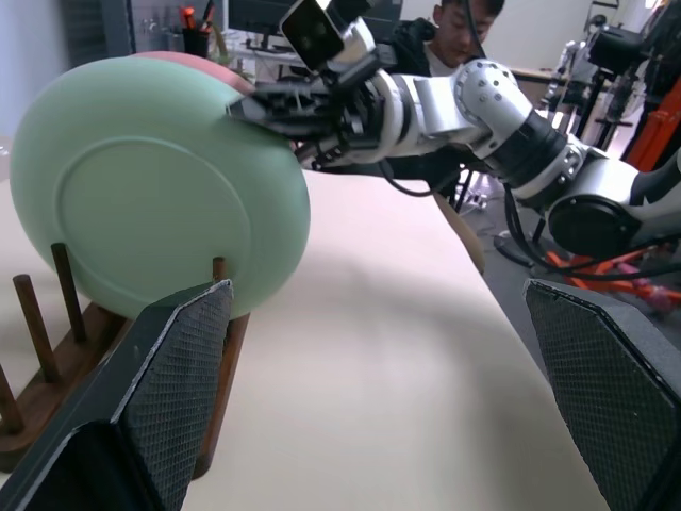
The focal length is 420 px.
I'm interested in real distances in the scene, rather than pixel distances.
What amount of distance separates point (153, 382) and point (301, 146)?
262 millimetres

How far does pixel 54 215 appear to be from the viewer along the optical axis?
25.1 cm

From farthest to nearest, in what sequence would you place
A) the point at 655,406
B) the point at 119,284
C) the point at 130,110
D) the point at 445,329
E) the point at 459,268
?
the point at 459,268 > the point at 445,329 > the point at 119,284 > the point at 130,110 > the point at 655,406

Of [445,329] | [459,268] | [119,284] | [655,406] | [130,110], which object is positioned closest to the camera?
[655,406]

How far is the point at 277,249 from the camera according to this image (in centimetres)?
27.3

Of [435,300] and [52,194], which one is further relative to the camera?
[435,300]

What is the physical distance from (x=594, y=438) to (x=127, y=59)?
0.875 ft

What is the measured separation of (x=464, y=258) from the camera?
52.1 centimetres

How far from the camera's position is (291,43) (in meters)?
0.299

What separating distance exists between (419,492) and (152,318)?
232 millimetres

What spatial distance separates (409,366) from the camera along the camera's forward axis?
34.1 centimetres

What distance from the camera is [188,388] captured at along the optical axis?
0.246ft

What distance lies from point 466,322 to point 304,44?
0.924 ft

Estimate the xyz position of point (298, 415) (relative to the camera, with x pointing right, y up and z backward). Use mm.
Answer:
(-28, -106, -283)

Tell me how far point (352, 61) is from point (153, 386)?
0.291m

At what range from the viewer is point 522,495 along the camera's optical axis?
253 millimetres

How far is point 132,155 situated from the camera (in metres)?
0.234

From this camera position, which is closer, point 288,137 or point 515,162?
point 288,137

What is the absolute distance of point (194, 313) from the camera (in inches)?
3.15

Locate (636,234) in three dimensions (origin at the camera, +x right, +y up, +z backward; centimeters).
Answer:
(23.4, 1.9, -32.4)

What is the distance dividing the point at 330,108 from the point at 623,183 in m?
0.240

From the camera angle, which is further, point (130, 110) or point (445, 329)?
point (445, 329)

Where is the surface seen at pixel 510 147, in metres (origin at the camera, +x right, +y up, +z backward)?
(0.139, 0.091, -0.337)
